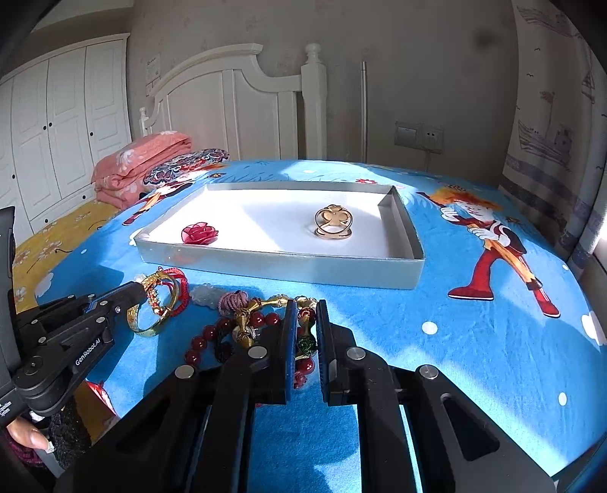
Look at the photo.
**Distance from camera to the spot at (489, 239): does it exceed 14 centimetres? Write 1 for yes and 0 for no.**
1

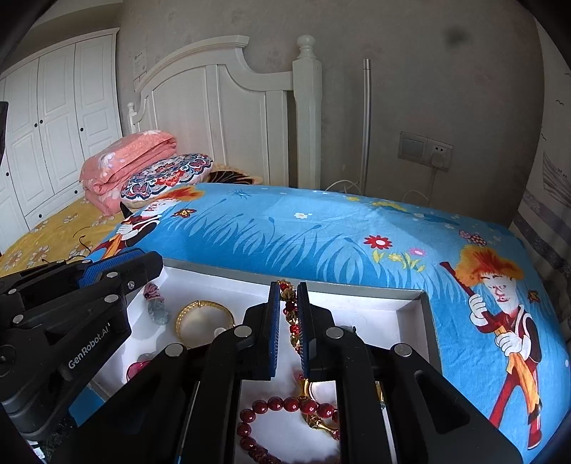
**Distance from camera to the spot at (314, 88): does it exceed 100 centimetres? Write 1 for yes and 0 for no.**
0

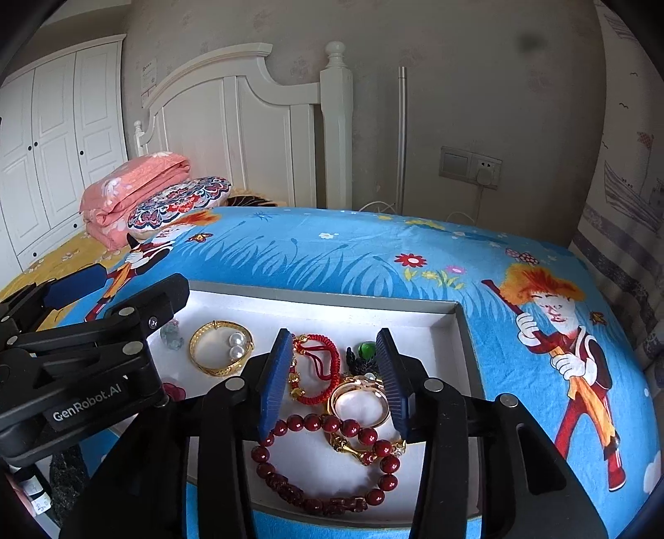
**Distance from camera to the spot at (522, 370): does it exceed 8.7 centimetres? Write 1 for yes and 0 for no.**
1

